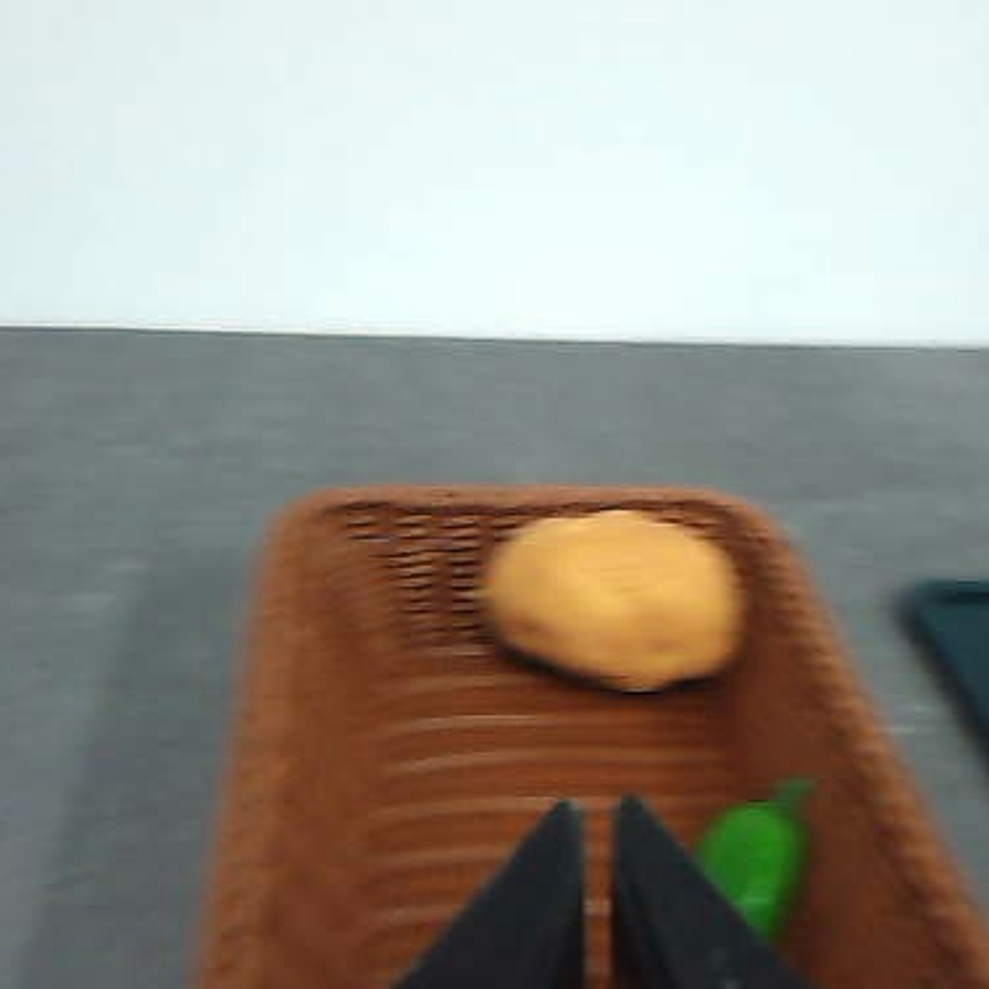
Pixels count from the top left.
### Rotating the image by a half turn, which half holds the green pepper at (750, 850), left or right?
left

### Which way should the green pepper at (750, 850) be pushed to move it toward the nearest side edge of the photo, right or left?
right

